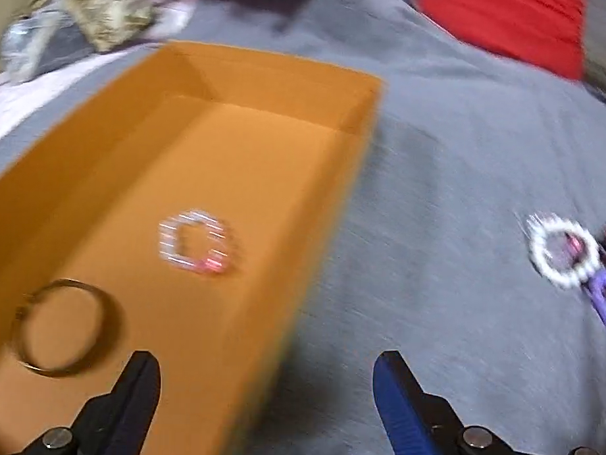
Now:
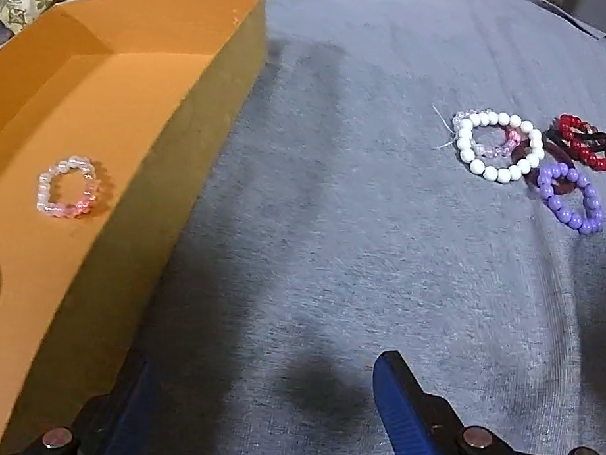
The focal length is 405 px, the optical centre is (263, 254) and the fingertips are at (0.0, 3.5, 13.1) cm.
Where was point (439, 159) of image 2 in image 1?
[514, 258]
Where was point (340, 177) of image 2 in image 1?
[436, 267]
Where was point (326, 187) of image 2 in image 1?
[425, 275]
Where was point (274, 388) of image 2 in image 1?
[378, 453]
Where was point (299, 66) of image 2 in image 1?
[399, 151]
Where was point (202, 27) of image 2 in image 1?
[321, 100]
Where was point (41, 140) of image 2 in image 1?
[156, 181]
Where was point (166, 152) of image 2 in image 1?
[305, 230]
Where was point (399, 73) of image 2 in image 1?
[482, 169]
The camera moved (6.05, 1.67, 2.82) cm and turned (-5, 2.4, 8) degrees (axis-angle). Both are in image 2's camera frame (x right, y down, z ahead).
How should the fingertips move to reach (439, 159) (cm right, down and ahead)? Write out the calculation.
In image 1: (514, 258)
Lens distortion: too large to triangulate
Depth ≈ 23.3 cm
Right of the camera ≈ 11.1 cm
Down from the camera ≈ -6.0 cm
Offset = (right, down, depth) − fingertips = (11.1, -6.0, 23.3) − (0.0, 3.5, 13.1) = (11.1, -9.5, 10.2) cm
If I closed now, would that point be between the fingertips? no
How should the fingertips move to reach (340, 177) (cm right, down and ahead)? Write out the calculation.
In image 1: (436, 267)
Lens distortion: too large to triangulate
Depth ≈ 22.9 cm
Right of the camera ≈ 4.5 cm
Down from the camera ≈ -4.5 cm
Offset = (right, down, depth) − fingertips = (4.5, -4.5, 22.9) − (0.0, 3.5, 13.1) = (4.5, -8.0, 9.8) cm
If I closed now, would that point be between the fingertips? no
